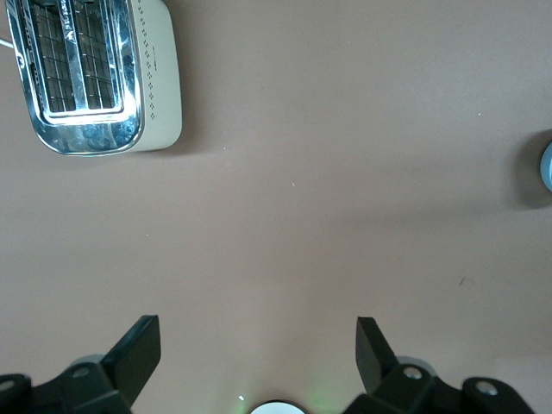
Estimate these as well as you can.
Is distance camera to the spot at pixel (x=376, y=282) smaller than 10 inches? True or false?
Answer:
False.
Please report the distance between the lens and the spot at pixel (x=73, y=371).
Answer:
4.1 inches.
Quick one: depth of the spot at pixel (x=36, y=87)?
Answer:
16.7 inches.
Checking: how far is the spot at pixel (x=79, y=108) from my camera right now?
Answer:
16.8 inches.
